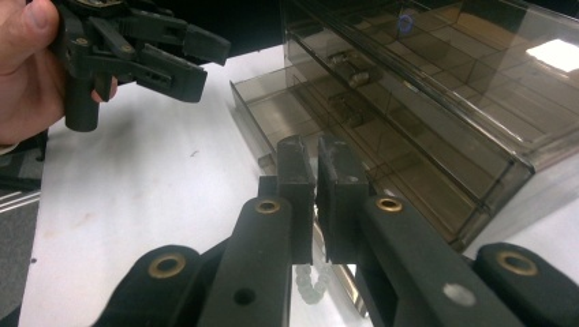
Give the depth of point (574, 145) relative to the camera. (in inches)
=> 4.5
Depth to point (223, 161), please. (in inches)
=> 10.2
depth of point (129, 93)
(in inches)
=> 13.2
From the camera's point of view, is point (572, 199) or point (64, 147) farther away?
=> point (64, 147)
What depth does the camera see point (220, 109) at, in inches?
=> 12.1
